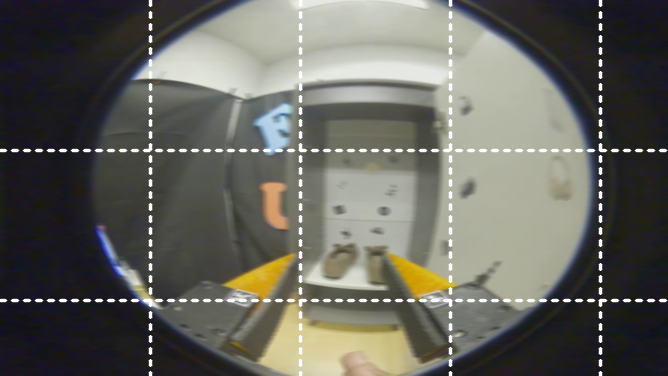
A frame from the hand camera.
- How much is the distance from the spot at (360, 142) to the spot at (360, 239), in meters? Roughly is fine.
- 0.42 metres
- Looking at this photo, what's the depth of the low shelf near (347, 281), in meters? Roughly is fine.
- 0.43 metres
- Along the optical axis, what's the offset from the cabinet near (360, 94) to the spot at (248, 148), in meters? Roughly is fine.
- 0.57 metres
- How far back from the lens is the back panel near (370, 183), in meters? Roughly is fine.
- 0.61 metres
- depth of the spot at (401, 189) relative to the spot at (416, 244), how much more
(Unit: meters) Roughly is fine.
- 0.09 metres
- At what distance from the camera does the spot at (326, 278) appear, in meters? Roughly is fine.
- 0.44 metres
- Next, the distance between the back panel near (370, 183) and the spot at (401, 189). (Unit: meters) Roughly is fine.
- 0.12 metres
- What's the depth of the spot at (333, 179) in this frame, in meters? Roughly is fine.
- 0.63 metres
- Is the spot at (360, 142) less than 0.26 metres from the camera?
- nope
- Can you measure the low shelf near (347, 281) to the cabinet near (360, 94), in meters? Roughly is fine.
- 0.58 metres
